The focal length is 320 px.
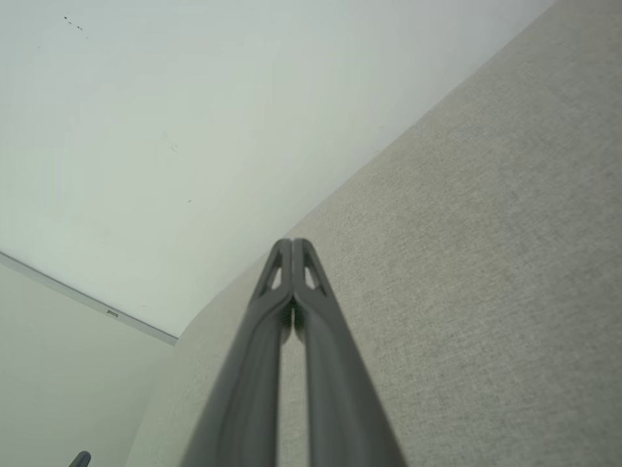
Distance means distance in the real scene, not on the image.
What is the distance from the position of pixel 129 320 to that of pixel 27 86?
0.805m

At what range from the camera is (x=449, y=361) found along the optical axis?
19.5cm

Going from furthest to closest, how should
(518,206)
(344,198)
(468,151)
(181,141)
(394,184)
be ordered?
(181,141) → (344,198) → (394,184) → (468,151) → (518,206)

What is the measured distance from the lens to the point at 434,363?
201 mm

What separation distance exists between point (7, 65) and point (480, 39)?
873 millimetres

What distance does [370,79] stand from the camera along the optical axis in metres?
0.549

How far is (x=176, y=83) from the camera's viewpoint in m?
0.569

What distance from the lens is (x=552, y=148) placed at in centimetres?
22.1

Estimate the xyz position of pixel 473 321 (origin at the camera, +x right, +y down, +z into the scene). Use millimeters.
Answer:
(98, 53, 196)

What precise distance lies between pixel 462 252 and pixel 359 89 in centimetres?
42.6

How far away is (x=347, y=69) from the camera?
542mm

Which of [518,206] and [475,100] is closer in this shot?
[518,206]

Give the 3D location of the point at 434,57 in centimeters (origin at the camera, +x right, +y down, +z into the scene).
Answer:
(20.1, -28.7, 52.2)

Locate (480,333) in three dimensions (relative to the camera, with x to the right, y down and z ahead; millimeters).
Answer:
(99, 58, 190)

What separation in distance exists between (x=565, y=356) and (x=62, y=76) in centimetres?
82.4

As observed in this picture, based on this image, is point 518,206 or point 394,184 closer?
point 518,206

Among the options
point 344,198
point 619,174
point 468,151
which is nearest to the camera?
point 619,174

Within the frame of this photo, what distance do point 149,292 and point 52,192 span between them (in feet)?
1.300

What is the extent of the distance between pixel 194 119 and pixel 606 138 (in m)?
0.609

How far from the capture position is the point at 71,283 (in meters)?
0.983

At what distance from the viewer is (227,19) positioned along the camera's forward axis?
1.646 feet

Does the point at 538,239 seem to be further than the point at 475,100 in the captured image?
No

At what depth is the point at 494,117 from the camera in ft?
0.937
